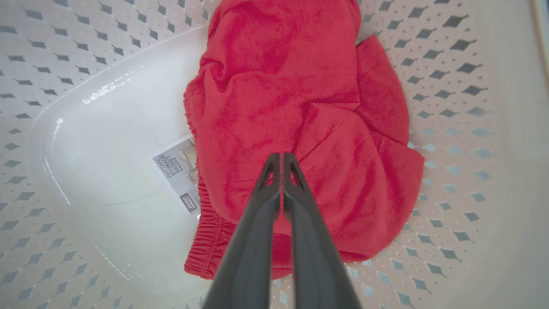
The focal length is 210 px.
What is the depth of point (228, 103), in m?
0.128
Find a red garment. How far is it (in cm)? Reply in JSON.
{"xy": [294, 91], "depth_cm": 13.4}
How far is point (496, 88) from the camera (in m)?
0.087
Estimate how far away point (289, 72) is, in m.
0.133
